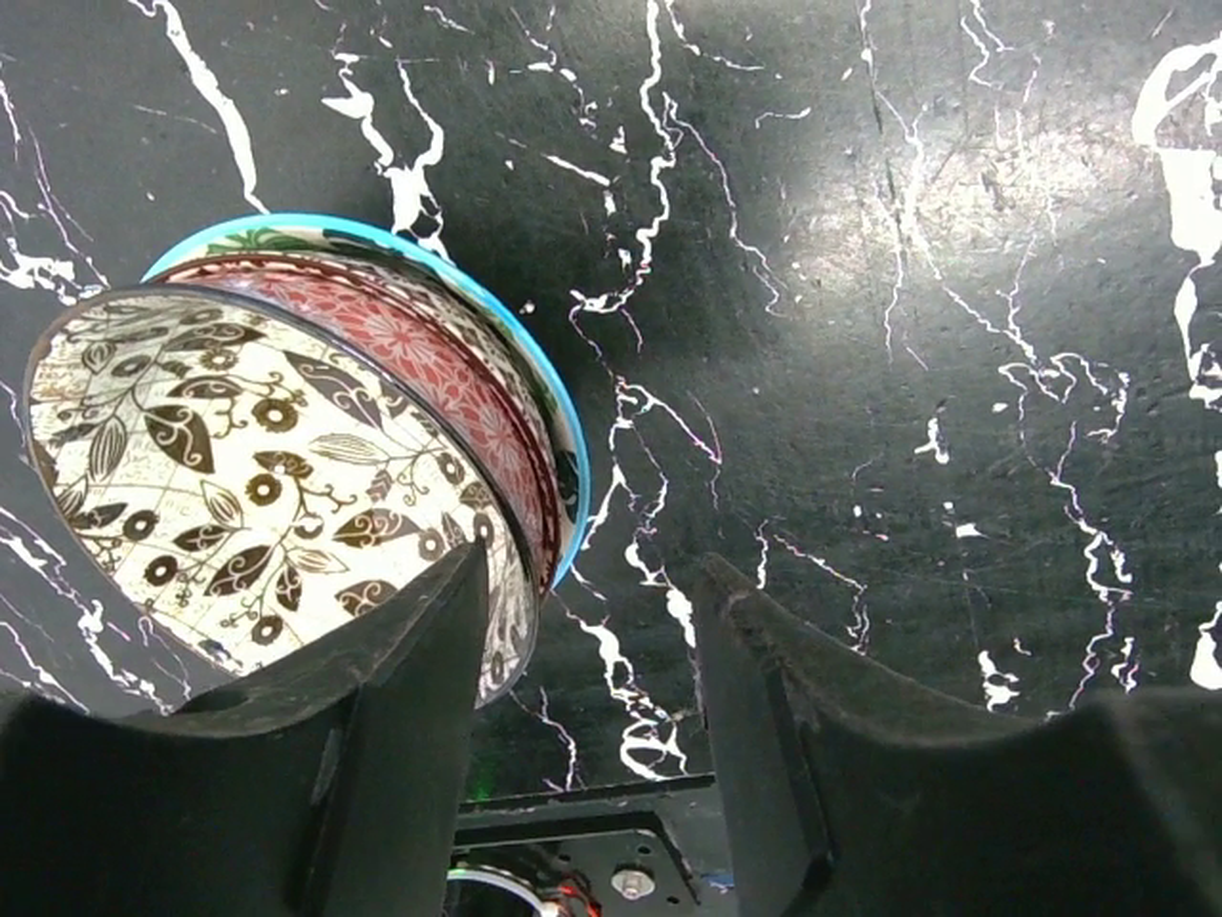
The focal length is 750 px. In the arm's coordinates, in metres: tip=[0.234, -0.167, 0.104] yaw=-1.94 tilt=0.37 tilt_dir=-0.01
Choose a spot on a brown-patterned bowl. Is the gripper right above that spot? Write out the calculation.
Brown-patterned bowl: at (256, 482)
Spot straight below the gripper: (633, 380)
Error right in the picture ~ -0.093 m
Error up in the picture ~ -0.011 m
Picture right, in the arm's axes = (cos(yaw), sin(yaw)) = (cos(-1.94), sin(-1.94)) = (-0.361, -0.933)
Picture up, in the arm's axes = (-sin(yaw), cos(yaw)) = (0.933, -0.361)
Move = error right * picture right + error up * picture up = -0.093 * (-0.361, -0.933) + (-0.011) * (0.933, -0.361) = (0.023, 0.091) m
New position = tip + move = (0.234, -0.167) + (0.023, 0.091) = (0.257, -0.076) m
Distance to move = sqrt(0.023**2 + 0.091**2) = 0.094 m
Lined up (within 0.02 m)? 0.094 >= 0.02, so no
